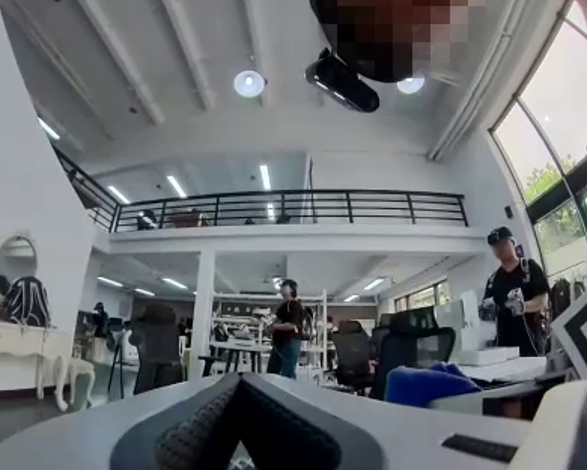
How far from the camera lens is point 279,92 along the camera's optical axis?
208.07 inches

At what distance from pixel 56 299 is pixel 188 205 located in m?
3.723

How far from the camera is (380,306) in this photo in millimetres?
8204

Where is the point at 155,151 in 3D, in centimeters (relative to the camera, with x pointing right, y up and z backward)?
(-356.6, 236.9, -527.2)

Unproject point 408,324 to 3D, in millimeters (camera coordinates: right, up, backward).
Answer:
(776, -562, -1419)

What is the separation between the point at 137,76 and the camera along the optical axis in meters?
4.154

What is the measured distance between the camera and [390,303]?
8165 millimetres

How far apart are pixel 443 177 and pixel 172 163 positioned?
6819mm

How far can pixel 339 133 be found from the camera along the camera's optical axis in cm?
553.2

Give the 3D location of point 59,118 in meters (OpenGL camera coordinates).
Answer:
(-6.438, 3.741, -4.131)

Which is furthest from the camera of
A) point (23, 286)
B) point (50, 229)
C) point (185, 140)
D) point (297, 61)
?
point (185, 140)

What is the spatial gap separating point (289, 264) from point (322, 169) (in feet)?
7.660

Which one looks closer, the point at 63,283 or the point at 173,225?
the point at 63,283

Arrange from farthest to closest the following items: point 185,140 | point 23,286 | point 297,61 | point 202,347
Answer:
1. point 185,140
2. point 297,61
3. point 202,347
4. point 23,286

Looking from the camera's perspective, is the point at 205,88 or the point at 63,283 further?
the point at 205,88

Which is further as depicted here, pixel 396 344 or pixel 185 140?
pixel 185 140

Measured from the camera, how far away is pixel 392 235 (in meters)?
4.232

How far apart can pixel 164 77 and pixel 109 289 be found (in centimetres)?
673.6

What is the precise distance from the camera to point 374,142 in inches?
216.05

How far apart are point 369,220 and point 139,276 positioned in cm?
669.9

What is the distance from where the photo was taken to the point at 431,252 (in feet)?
13.828

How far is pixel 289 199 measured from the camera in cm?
489.4

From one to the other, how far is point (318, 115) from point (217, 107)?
8.620ft
